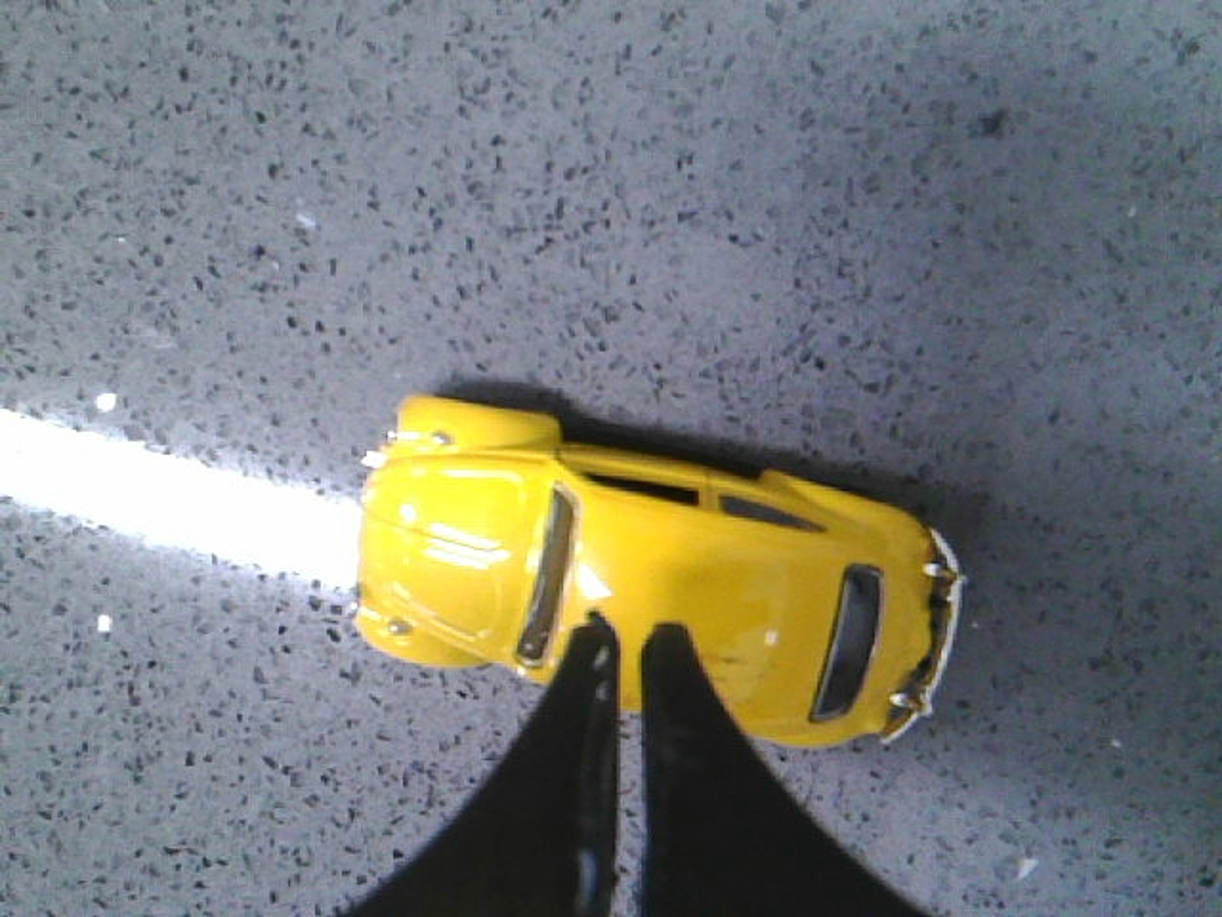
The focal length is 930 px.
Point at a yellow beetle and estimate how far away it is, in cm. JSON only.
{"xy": [812, 593], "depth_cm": 14.7}
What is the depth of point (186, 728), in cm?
18.6
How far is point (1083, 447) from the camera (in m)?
0.180
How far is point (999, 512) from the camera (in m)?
0.181
